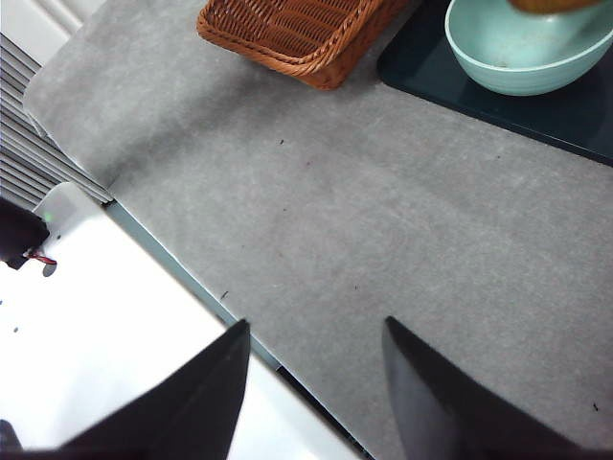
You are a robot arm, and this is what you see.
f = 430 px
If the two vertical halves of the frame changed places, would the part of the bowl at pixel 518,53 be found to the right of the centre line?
No.
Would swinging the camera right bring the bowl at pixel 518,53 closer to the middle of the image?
Yes.
